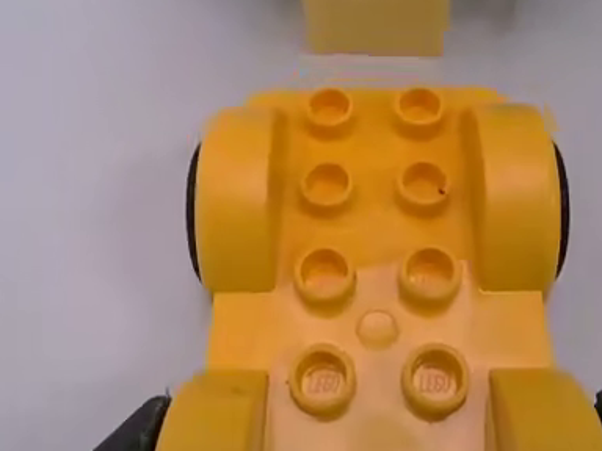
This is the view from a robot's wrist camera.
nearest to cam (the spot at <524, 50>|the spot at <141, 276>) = The spot at <141, 276>.
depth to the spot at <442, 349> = 8.4 cm.
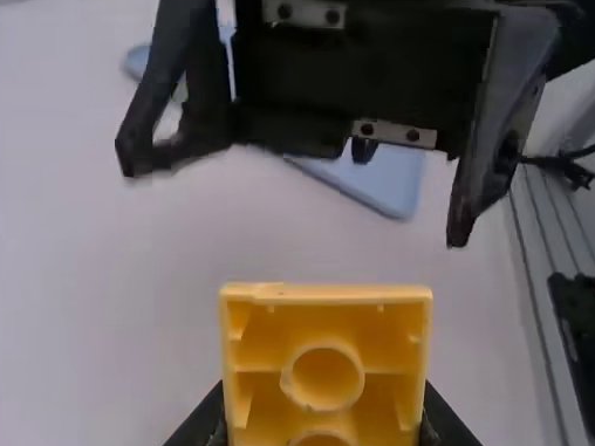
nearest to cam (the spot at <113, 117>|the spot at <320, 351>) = The spot at <320, 351>.
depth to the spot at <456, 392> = 37.2 cm.
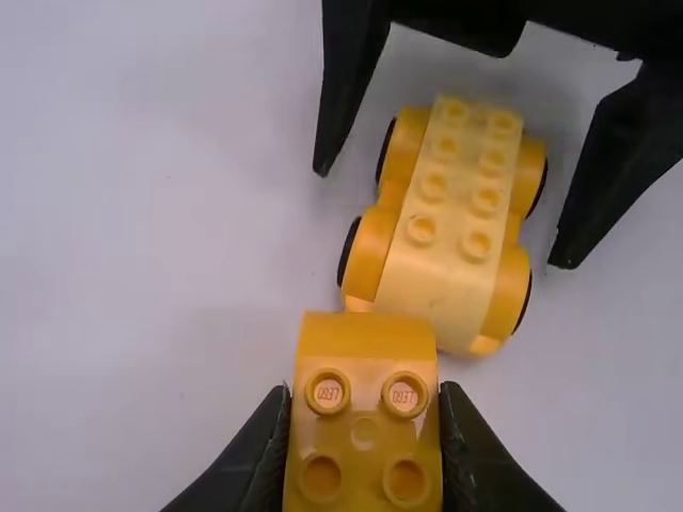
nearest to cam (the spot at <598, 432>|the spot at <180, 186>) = The spot at <598, 432>.
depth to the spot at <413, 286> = 12.2 cm.
